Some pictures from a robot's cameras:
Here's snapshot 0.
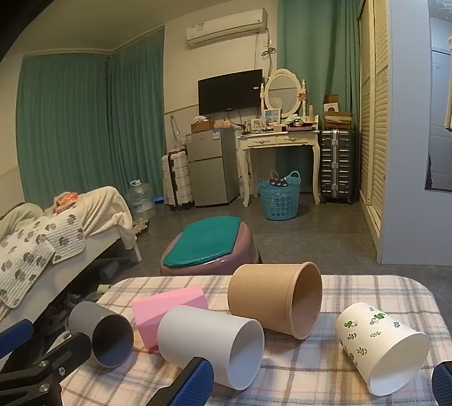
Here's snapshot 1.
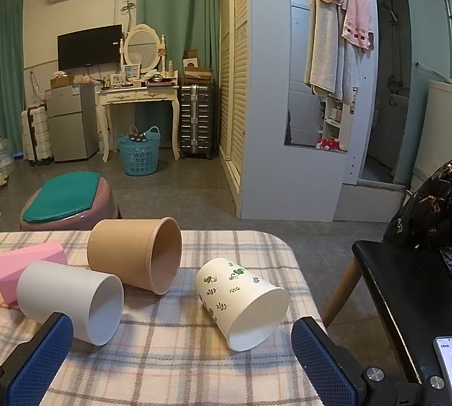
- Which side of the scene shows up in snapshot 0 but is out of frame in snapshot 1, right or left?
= left
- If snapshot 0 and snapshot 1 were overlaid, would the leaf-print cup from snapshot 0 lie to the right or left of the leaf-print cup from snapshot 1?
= right
